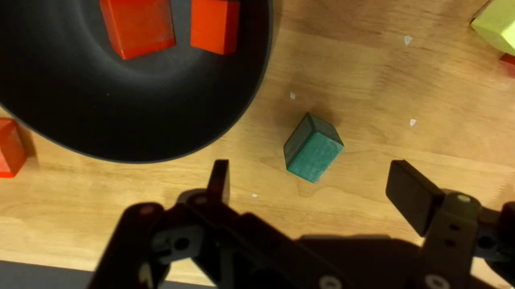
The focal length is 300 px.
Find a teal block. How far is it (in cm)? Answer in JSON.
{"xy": [316, 156], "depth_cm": 22.2}
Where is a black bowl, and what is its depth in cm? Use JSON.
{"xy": [113, 126], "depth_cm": 20.9}
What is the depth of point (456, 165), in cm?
27.0
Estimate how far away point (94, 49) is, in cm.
21.6
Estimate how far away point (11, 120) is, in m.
0.246
